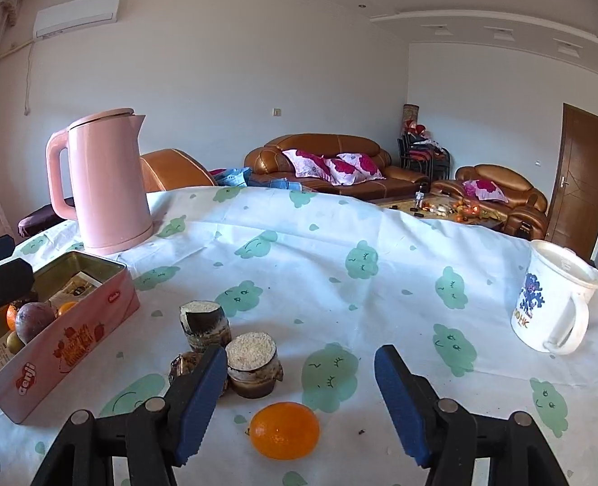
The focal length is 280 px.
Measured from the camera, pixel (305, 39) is 8.7 feet away.
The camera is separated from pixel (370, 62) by 10.9 feet.
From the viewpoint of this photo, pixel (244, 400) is 0.5 feet away.
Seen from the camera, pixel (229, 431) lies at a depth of 0.5 feet.
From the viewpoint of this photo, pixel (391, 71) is 11.8 feet away.
